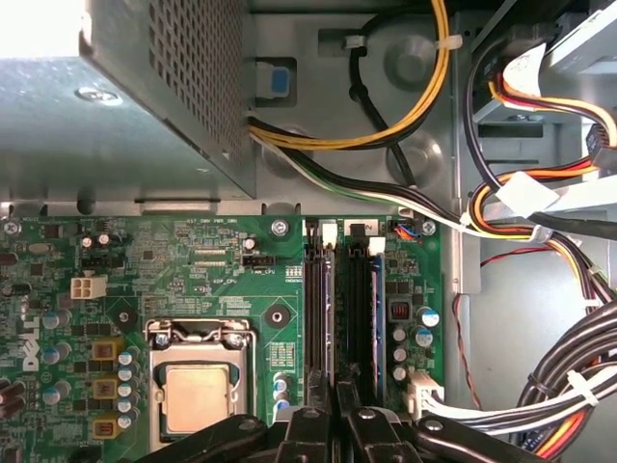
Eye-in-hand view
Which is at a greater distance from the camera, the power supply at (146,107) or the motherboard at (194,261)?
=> The motherboard.
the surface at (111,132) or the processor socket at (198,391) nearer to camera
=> The surface at (111,132).
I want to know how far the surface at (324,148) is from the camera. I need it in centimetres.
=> Roughly 16.5cm.
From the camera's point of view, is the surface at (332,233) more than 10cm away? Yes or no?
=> Yes.
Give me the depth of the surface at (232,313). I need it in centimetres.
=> Roughly 18.5cm.
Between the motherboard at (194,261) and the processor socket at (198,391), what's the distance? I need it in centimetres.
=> Roughly 6.1cm.
